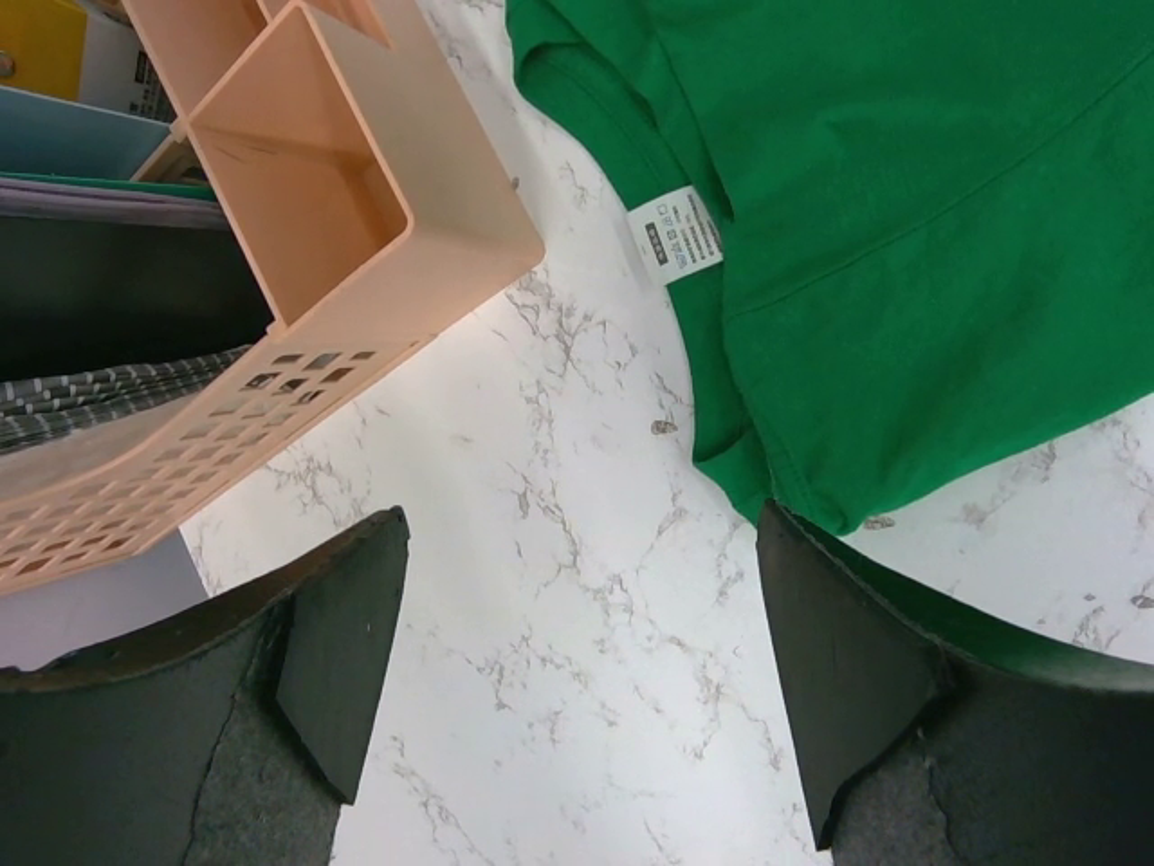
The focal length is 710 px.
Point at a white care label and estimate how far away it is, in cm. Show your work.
Position in the image: (675, 233)
Opposite edges: (659, 196), (691, 273)
Size in pixels = sqrt((691 - 659)^2 + (273 - 196)^2) = 83 px
Real size: about 3.1 cm
Depth = focal length * real size / size in pixels = 710 * 3.1 / 83 = 26.5 cm
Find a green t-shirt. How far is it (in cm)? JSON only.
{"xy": [924, 172], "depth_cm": 22.1}
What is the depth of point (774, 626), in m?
0.136
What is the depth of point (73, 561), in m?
0.372
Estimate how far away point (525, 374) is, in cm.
30.0
